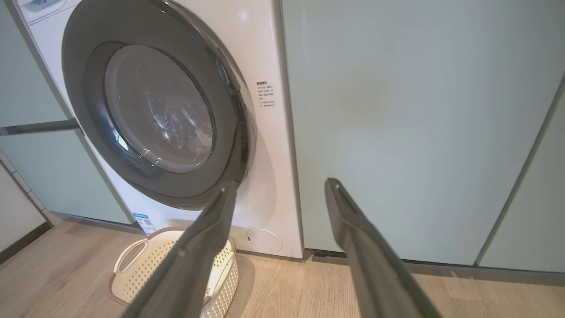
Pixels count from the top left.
The clothes near column 200, row 136 — depth?
A) 2217 millimetres B) 490 millimetres C) 1042 millimetres D) 230 millimetres
B
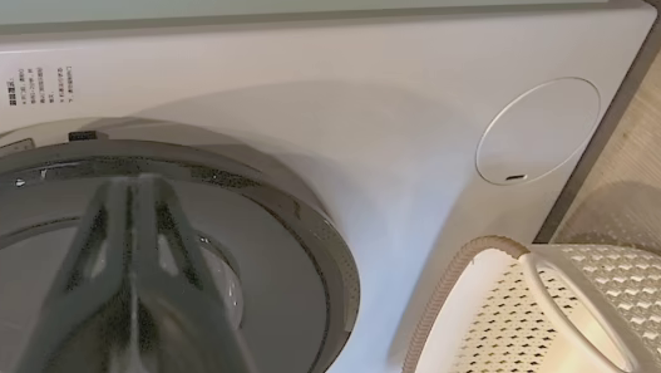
Pixel column 324, row 294 — depth?
A) 802 millimetres B) 566 millimetres
B
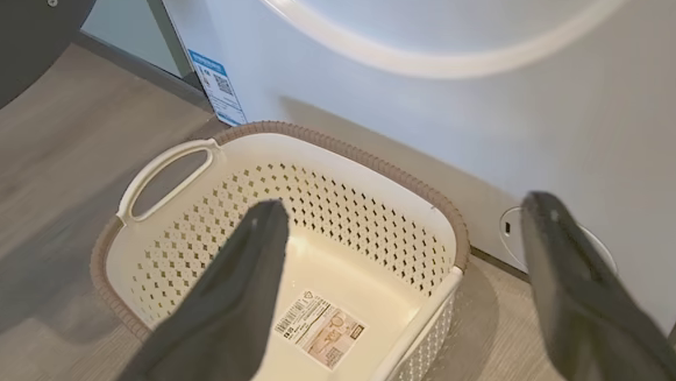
Pixel column 339, row 80 — depth?
A) 911 millimetres B) 301 millimetres C) 523 millimetres D) 1584 millimetres
C
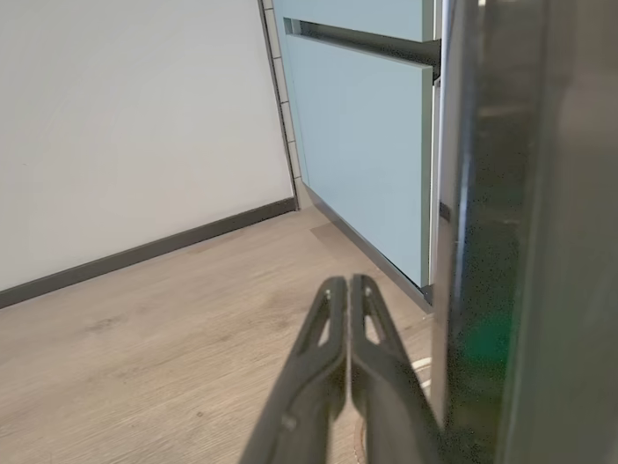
Pixel column 42, row 62 — depth?
A) 1947 millimetres B) 4046 millimetres C) 451 millimetres D) 937 millimetres
D
